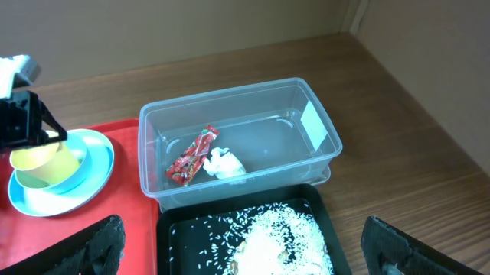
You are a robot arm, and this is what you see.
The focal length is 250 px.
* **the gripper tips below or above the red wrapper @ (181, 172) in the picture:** below
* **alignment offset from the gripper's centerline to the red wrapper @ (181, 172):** 11.6 cm left, 17.8 cm down
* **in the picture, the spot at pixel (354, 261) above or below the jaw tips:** below
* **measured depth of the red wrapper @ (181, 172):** 45.7 cm
